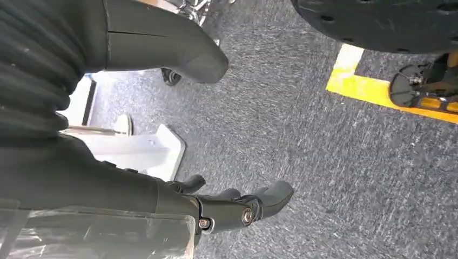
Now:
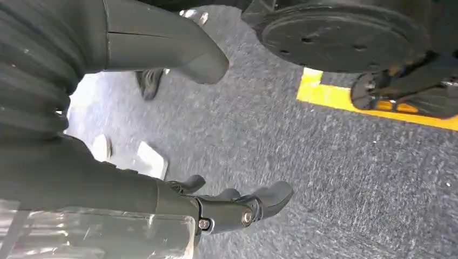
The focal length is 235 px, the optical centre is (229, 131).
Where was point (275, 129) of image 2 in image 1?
[298, 121]
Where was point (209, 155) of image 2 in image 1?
[226, 143]
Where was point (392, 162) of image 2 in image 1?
[432, 169]
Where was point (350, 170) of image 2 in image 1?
[379, 173]
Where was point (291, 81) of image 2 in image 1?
[322, 70]
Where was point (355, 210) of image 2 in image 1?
[381, 217]
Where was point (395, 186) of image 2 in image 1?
[432, 196]
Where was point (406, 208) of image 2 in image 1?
[443, 222]
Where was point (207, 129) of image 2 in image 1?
[227, 116]
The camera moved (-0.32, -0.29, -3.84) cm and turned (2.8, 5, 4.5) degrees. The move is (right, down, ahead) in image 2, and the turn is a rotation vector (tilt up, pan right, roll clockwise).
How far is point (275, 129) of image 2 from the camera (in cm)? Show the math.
Match in image 1: (298, 121)
Lens distortion: small
Without the rotation = (298, 121) rotated by (-2.8, -5, -4.5) degrees = (276, 128)
Disparity in x = 276 - 275 = 1 px, too small to triangulate
Depth ≈ 79.0 cm
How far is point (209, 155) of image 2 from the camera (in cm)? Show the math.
Match in image 1: (226, 143)
Lens distortion: small
Without the rotation = (226, 143) rotated by (-2.8, -5, -4.5) degrees = (207, 156)
Disparity in x = 207 - 209 = -2 px, too small to triangulate
Depth ≈ 100.3 cm
